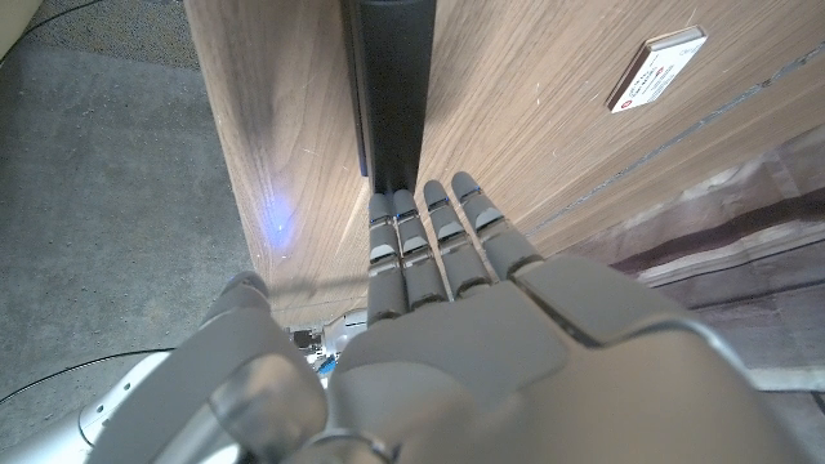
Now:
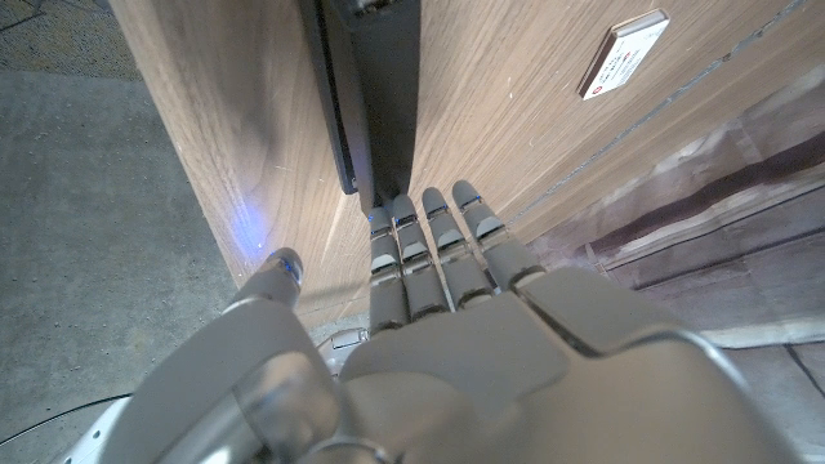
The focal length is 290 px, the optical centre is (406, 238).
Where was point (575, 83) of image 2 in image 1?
[605, 94]
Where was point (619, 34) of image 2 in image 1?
[653, 47]
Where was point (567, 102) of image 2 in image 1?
[595, 114]
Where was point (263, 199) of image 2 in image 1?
[289, 181]
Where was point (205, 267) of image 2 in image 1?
[224, 250]
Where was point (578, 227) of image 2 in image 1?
[596, 248]
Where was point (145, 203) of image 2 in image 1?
[174, 183]
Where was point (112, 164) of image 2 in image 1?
[149, 143]
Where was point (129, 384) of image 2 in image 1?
[142, 352]
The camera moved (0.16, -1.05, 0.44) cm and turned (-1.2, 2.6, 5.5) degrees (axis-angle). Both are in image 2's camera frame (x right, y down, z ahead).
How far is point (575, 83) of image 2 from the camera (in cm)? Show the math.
Match in image 1: (605, 94)
Lens distortion: small, but non-square pixels can throw off triangulation
Depth by eye ~ 23.5 cm
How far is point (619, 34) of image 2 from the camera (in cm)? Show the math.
Match in image 1: (653, 47)
Lens distortion: small, but non-square pixels can throw off triangulation
Depth by eye ~ 19.4 cm
